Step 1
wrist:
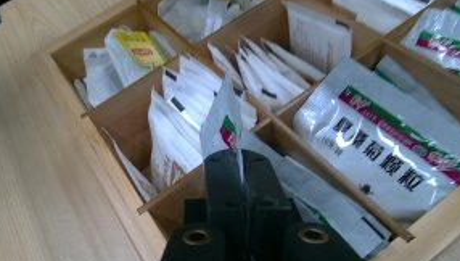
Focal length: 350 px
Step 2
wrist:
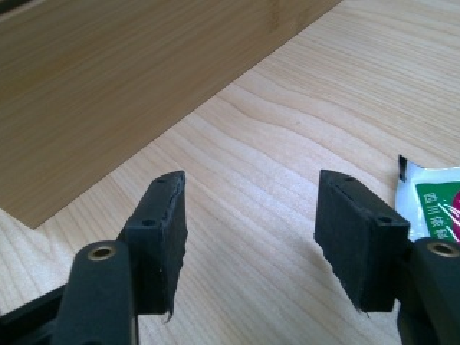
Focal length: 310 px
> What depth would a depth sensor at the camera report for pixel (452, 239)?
10.4 centimeters.
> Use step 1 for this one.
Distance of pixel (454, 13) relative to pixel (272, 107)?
9.0 centimeters.
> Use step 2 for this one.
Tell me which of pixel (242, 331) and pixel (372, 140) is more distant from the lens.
Pixel (372, 140).
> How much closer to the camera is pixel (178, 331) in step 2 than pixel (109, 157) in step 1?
5.6 centimeters.
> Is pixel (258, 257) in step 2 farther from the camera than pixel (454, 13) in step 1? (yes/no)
No.
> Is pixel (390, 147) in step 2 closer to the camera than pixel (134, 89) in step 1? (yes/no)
Yes.
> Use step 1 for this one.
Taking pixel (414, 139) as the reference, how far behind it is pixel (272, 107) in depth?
2.8 centimeters.
